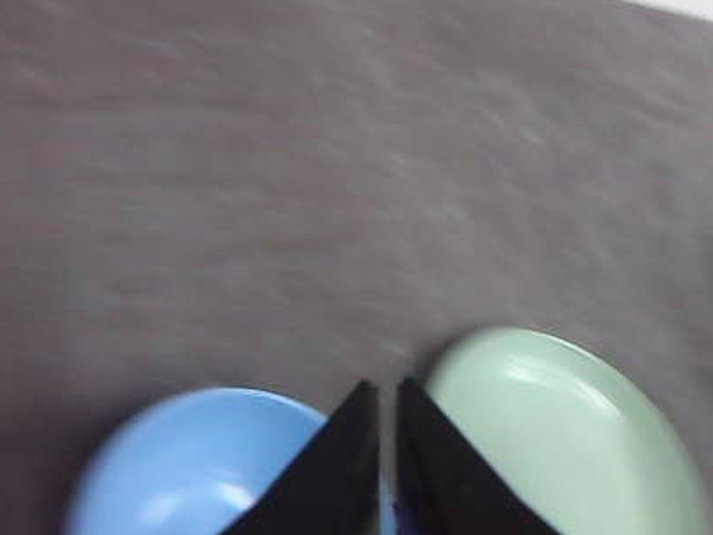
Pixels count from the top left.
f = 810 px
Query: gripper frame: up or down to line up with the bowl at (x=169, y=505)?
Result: down
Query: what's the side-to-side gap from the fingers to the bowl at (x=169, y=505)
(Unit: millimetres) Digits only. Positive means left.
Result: +99
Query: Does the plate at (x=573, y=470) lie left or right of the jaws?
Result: right
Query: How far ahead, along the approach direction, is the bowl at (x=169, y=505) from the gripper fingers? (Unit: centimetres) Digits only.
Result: 19.0
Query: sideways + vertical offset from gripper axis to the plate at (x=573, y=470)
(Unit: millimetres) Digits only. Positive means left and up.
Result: [-114, -256]
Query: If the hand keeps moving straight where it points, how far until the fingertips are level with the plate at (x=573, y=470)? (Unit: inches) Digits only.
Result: 12.2
